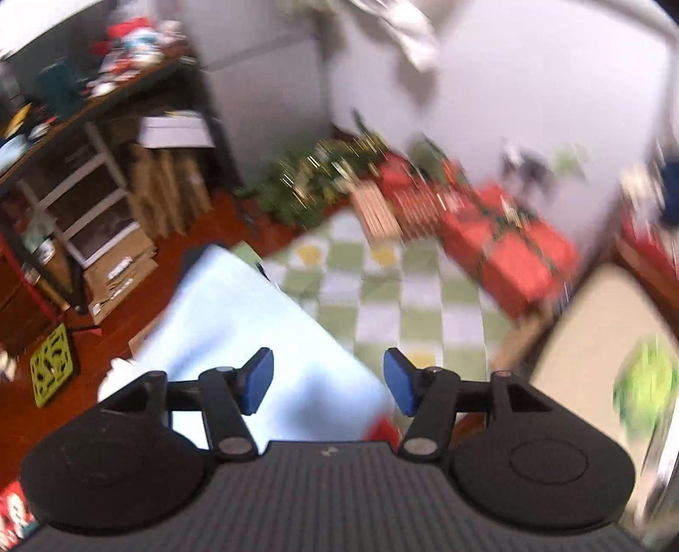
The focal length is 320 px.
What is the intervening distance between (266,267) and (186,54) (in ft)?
2.837

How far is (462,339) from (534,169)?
0.591 metres

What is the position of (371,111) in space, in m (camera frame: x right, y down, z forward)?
(0.150, -0.743, 1.156)

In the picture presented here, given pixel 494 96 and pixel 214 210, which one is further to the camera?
pixel 214 210

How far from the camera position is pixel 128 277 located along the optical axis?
1248mm

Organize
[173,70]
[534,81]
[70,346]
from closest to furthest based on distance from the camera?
1. [534,81]
2. [173,70]
3. [70,346]

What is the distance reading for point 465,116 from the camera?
2.892 ft

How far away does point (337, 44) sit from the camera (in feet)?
3.229

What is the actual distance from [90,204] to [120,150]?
0.277 meters

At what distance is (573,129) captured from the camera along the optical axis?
629mm

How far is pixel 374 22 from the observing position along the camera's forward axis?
0.802 metres

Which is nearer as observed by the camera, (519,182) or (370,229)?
(519,182)

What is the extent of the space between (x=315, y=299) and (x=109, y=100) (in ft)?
3.362

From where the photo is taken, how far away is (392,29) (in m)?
0.743

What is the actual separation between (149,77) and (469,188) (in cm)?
120.3

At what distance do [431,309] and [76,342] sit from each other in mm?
1470

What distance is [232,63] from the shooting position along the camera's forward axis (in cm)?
83.3

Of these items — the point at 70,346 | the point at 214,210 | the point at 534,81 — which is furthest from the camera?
the point at 214,210

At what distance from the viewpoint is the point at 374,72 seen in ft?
3.271

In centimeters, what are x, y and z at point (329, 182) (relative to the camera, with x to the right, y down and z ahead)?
(-1.8, -47.3, 130.6)

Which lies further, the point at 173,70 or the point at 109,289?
the point at 109,289

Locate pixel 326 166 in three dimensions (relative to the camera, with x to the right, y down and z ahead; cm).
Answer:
(-3.6, -56.2, 133.6)

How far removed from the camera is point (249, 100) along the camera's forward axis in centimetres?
96.4
